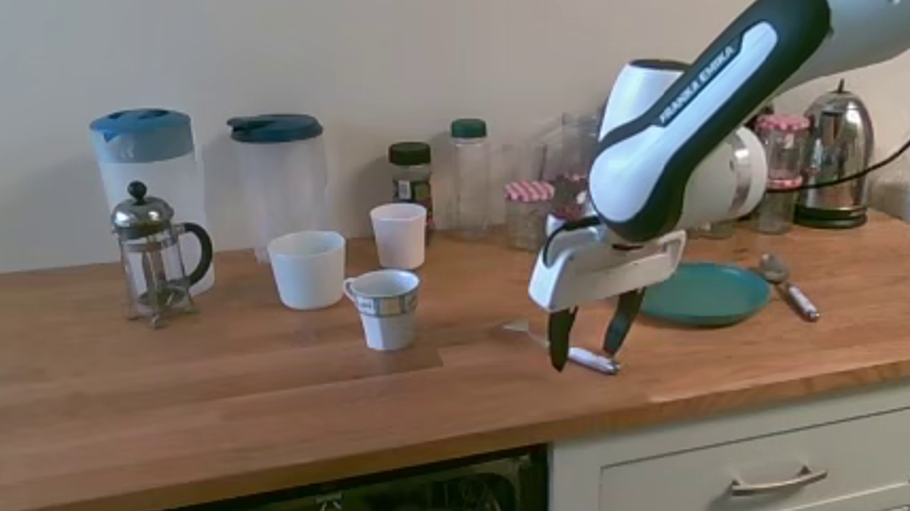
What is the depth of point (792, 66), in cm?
60.5
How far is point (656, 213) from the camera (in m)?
0.696
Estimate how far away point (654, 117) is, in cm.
67.7
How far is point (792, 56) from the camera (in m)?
0.598
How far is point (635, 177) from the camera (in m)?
0.692
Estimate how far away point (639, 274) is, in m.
0.931
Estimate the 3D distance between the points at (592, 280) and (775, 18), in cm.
35.0
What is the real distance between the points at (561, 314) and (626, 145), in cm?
25.1
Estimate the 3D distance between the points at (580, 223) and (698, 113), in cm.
22.1
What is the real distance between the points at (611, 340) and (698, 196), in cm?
31.3
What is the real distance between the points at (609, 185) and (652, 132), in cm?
5.7
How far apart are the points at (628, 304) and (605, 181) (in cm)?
27.6
